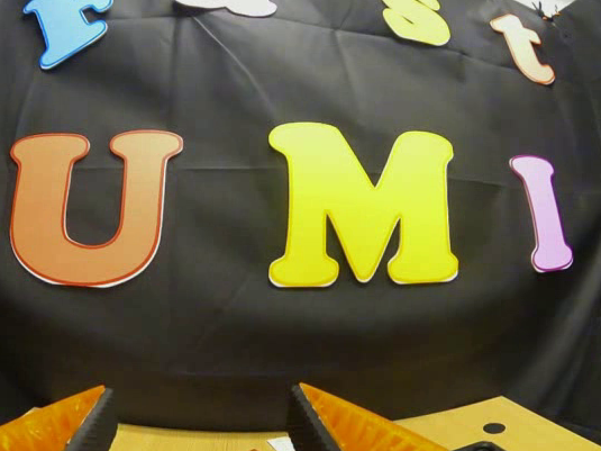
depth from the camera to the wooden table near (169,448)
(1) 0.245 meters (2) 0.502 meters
2
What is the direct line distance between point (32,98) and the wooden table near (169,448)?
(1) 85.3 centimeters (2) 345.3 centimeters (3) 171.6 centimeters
1
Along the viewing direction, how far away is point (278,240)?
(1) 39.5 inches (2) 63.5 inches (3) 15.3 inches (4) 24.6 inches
4
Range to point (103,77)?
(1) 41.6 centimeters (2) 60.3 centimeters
2
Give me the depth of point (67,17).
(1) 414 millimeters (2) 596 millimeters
2
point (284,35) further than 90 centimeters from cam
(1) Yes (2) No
2
